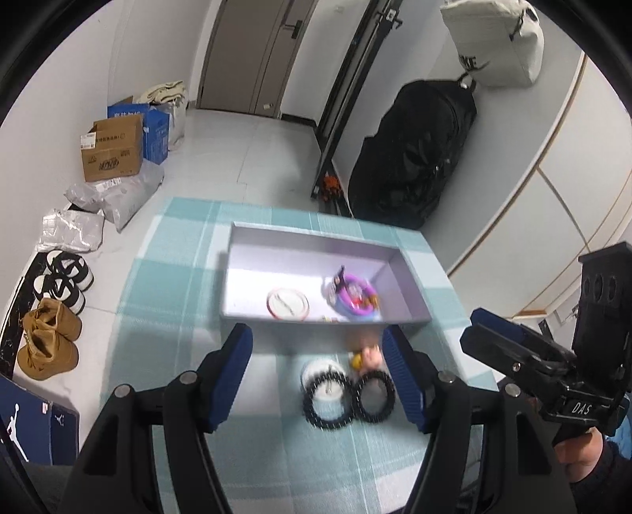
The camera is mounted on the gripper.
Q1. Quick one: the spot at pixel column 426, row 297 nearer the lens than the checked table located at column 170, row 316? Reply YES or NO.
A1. NO.

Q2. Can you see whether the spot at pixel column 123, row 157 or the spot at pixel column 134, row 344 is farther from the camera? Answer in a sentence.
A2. The spot at pixel column 123, row 157 sits farther back.

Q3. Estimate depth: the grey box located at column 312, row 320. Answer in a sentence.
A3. That's 167 millimetres.

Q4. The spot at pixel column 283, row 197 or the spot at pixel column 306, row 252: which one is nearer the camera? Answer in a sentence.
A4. That would be the spot at pixel column 306, row 252.

